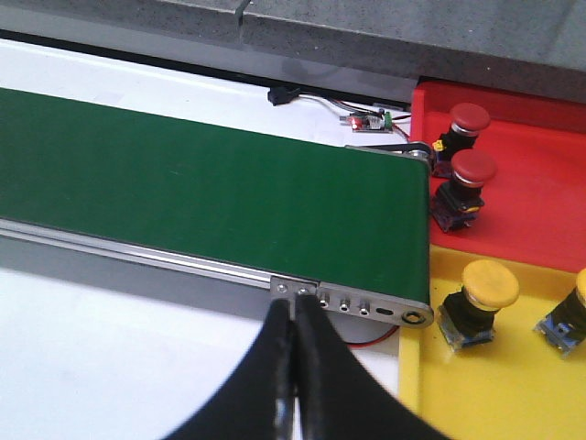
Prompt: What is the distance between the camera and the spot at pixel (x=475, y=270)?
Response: approx. 0.317 meters

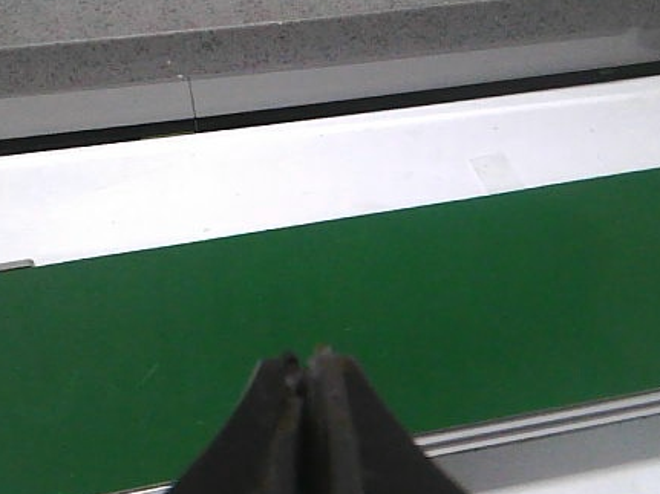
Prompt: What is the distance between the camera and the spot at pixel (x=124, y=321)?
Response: approx. 0.398 meters

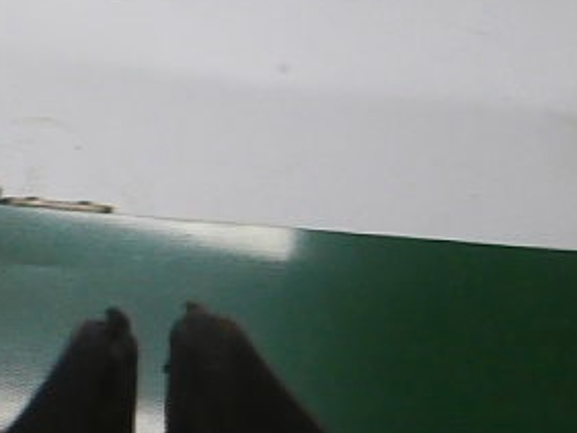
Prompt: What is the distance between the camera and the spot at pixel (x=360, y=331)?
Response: approx. 0.298 meters

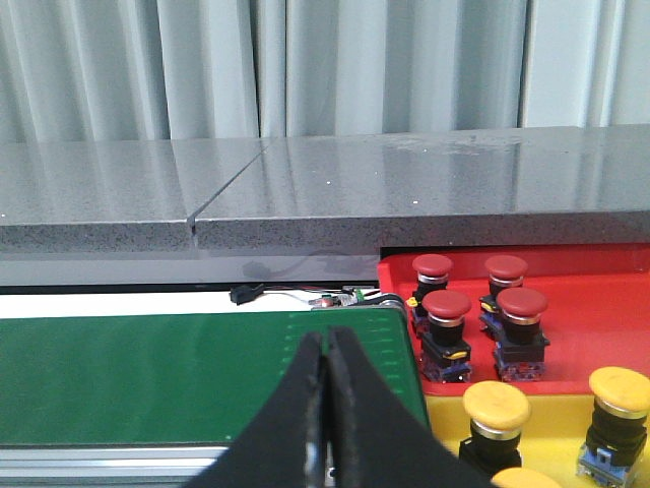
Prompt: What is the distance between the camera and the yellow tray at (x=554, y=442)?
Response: approx. 0.361 meters

